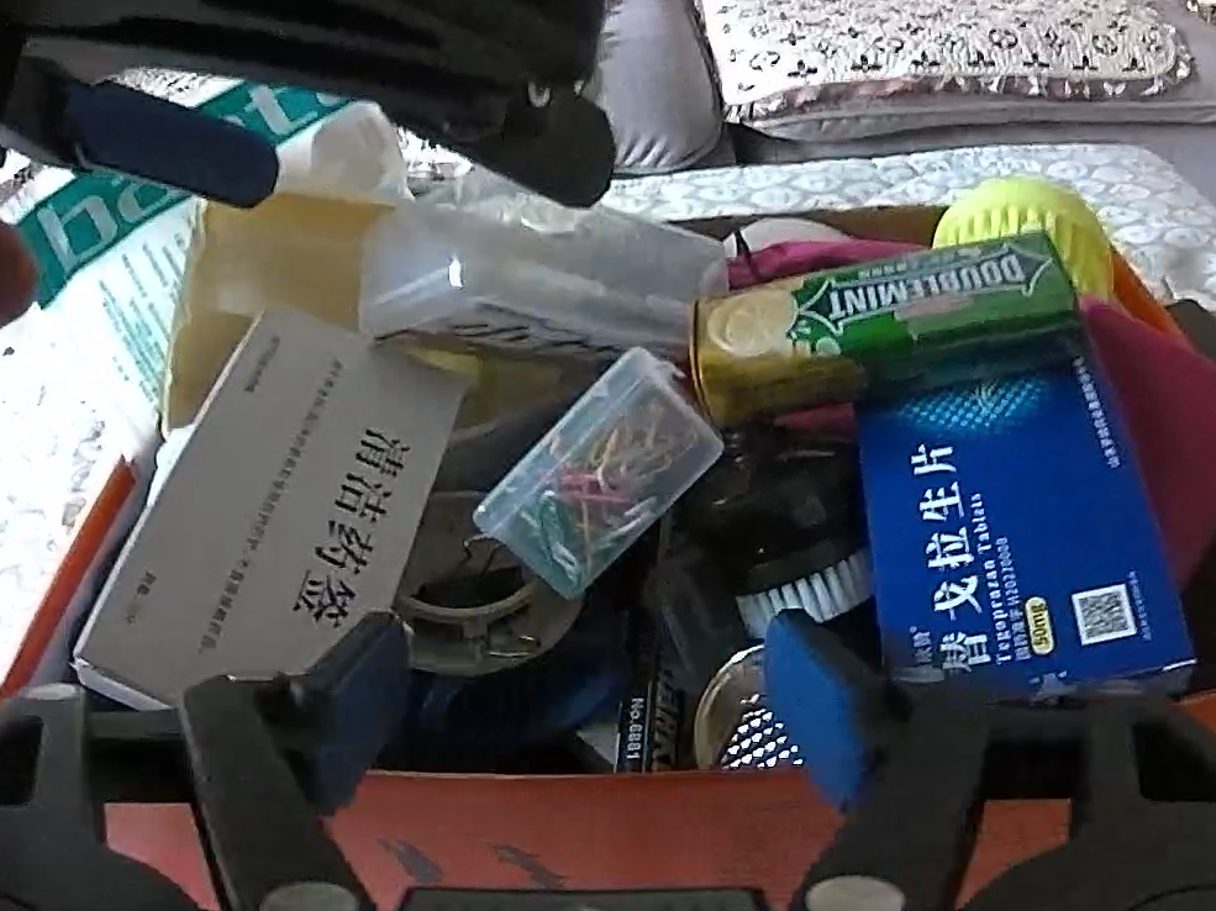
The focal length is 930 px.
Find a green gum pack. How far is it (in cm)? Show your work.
Pixel: (896, 307)
Edge pixels: (870, 262), (896, 394)
Span in pixels = √((896 − 870)² + (394 − 262)²) = 135 px
Physical span ≈ 2.1 cm
Depth = focal length × physical span ÷ span in pixels = 930 × 2.1 ÷ 135 = 14.5 cm
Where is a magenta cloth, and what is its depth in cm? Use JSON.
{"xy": [1178, 407], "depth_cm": 13.5}
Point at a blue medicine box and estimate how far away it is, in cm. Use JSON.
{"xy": [1007, 519], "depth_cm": 12.5}
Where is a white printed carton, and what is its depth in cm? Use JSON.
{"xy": [304, 494], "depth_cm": 15.0}
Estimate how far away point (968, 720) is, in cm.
8.1
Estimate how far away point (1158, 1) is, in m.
0.798
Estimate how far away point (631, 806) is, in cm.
12.3
